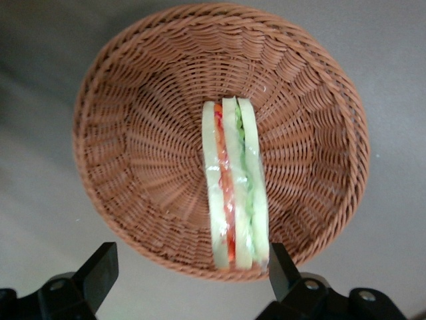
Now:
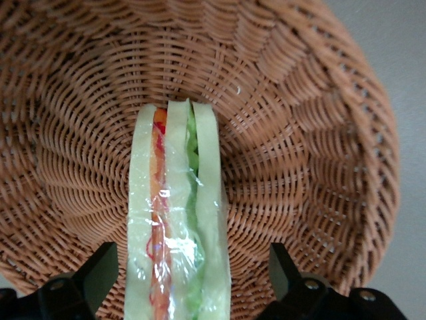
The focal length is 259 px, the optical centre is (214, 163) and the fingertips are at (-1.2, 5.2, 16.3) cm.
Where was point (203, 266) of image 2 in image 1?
[253, 190]
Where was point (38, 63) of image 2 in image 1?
[135, 81]
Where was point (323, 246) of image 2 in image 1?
[327, 190]
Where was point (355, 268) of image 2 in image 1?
[347, 197]
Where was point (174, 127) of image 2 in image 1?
[228, 113]
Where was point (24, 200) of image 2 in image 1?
[118, 174]
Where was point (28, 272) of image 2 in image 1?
[123, 224]
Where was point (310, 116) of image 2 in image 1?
[312, 102]
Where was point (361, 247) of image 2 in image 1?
[350, 183]
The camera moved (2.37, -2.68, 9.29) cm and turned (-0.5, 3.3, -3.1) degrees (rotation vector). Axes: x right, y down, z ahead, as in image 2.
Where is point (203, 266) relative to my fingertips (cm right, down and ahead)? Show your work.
Same point in image 1: (253, 190)
Lens distortion: small
Corrected for the turn = (253, 190) rotated by (0.5, -3.3, 3.1) degrees = (236, 189)
Parallax in y = 189 - 266 = -77 px
Pixels from centre = 189 - 163 = 26 px
Depth = (focal length × move down - pixels from centre × move ahead) / parallax = (259 × (-2.68) - 26 × 9.29) / (-77) = (-694.12 - 241.54) / (-77) = -935.66 / (-77) = 12.2 cm
Right of the camera = (x - centre x) × depth / focal length = (203 - 214) × 12.2 / 259 = -0.5 cm
Down from the camera = (y - centre y) × depth / focal length = (266 - 163) × 12.2 / 259 = 4.9 cm
Offset = (right, down, depth) - fingertips = (-0.5, 4.9, 12.2) - (-1.2, 5.2, 16.3) = (0.7, -0.3, -4.1) cm
If I closed now, would that point be between the fingertips? maybe
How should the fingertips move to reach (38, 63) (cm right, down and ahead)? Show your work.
Same point in image 1: (135, 81)
Lens distortion: small
Corrected for the turn = (135, 81) rotated by (0.5, -3.3, 3.1) degrees = (123, 72)
Parallax in x = 123 - 38 = 85 px
Pixels from centre = 123 - 214 = -91 px
Depth = (focal length × move right - pixels from centre × move ahead) / parallax = (259 × 2.37 - (-91) × 9.29) / 85 = (613.83 - (-845.39)) / 85 = 1459.22 / 85 = 17.2 cm
Right of the camera = (x - centre x) × depth / focal length = (38 - 214) × 17.2 / 259 = -11.7 cm
Down from the camera = (y - centre y) × depth / focal length = (63 - 163) × 17.2 / 259 = -6.6 cm
Offset = (right, down, depth) - fingertips = (-11.7, -6.6, 17.2) - (-1.2, 5.2, 16.3) = (-10.5, -11.8, 0.9) cm
If I closed now, would that point be between the fingertips? no
